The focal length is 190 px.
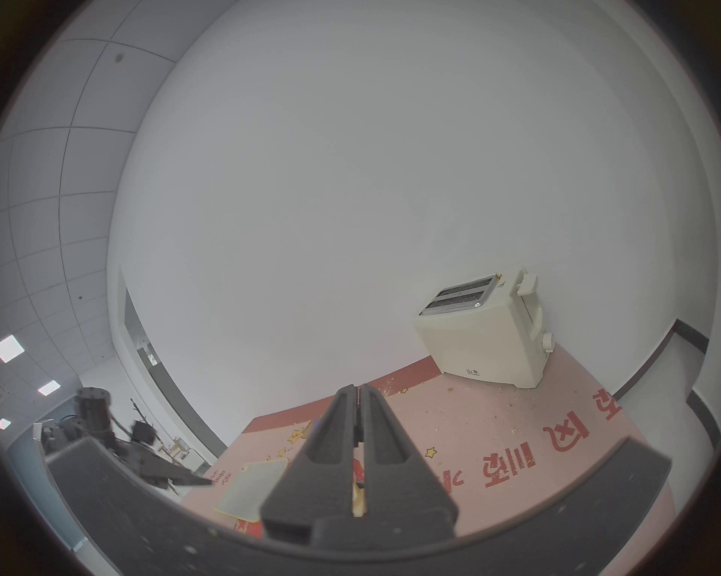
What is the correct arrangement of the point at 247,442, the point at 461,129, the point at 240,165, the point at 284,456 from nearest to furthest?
the point at 461,129 → the point at 284,456 → the point at 240,165 → the point at 247,442

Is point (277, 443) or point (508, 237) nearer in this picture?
point (508, 237)

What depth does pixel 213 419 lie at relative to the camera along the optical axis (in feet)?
3.305

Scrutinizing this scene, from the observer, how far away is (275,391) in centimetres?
68.3

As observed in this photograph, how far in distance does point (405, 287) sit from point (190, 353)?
3.831ft

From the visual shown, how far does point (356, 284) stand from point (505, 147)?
48.8 cm

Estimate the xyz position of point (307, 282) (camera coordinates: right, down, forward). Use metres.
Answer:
(-0.143, -0.015, 0.525)

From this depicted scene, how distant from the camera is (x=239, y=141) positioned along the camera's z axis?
461mm

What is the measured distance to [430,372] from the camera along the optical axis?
0.429m

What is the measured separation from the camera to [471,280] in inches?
13.73

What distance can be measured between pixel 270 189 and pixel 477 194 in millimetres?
526

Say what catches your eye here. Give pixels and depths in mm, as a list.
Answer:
- cream toaster [484, 330]: 246 mm

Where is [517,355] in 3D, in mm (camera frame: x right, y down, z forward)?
(220, 93, 216)

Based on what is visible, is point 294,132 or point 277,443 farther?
point 277,443

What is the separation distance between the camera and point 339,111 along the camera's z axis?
0.376 meters

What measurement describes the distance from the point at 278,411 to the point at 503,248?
0.987 m

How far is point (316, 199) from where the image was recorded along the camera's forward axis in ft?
1.507

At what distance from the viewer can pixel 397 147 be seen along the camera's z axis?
0.379 meters
